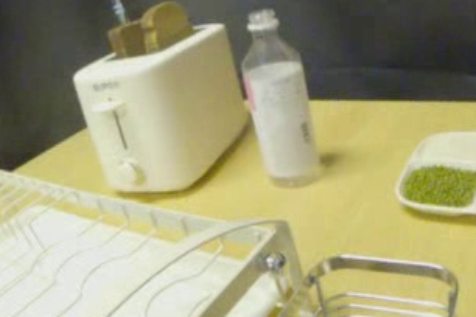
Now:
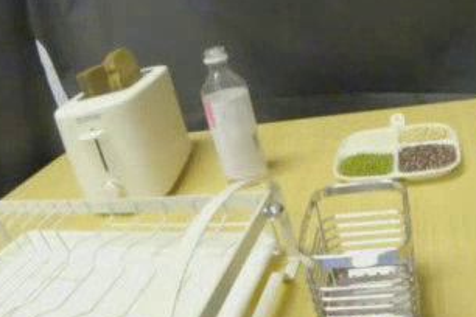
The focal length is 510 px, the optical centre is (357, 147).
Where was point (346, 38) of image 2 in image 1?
[452, 9]
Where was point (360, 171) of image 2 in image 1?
[429, 195]
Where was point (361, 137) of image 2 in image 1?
[445, 141]
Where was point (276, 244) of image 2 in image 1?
[279, 294]
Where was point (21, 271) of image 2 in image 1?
[9, 257]
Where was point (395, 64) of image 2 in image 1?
out of view
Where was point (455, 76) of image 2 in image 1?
out of view
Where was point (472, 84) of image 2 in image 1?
out of view
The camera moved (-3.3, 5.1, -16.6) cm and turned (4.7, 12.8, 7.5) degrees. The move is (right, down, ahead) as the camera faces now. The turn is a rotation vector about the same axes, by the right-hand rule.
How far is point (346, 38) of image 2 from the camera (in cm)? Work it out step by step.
Match in image 1: (452, 9)
Lens distortion: too large to triangulate
Depth ≈ 95.2 cm
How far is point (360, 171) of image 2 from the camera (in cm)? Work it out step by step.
Match in image 1: (429, 195)
Lens distortion: too large to triangulate
Depth ≈ 63.5 cm
